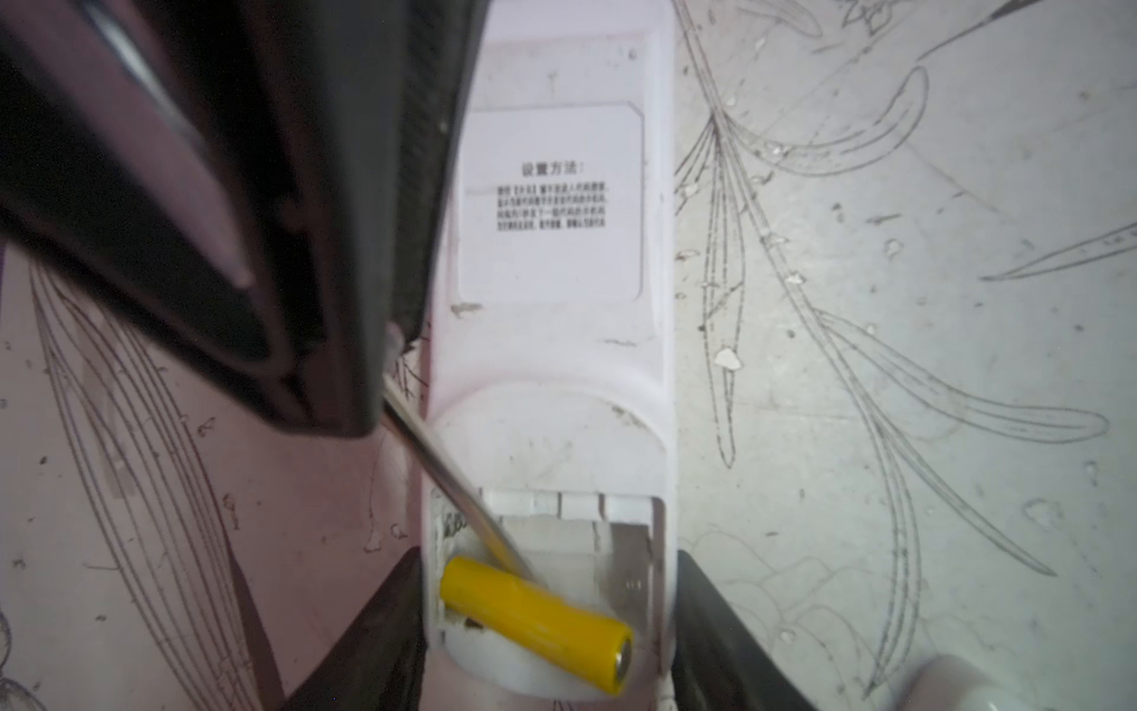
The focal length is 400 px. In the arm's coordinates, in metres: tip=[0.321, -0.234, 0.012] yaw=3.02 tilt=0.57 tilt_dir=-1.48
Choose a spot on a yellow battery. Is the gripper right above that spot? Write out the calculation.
Yellow battery: at (582, 640)
Spot straight below the gripper: (542, 578)
Gap right in the image ≈ 0.009 m
Gap up in the image ≈ -0.002 m
Image right, in the arm's axes = (cos(yaw), sin(yaw)) = (cos(3.02), sin(3.02)) = (-0.993, 0.121)
Image up, in the arm's axes = (-sin(yaw), cos(yaw)) = (-0.121, -0.993)
Move = gap right × image right + gap up × image up = 0.009 × (-0.993, 0.121) + (-0.002) × (-0.121, -0.993) = (-0.009, 0.003) m
Goal = tip + move = (0.321, -0.234) + (-0.009, 0.003) = (0.312, -0.231) m
Length of the move = √((-0.009)² + 0.003²) = 0.009 m
Lined up (within 0.02 m)? 0.009 < 0.02, so yes
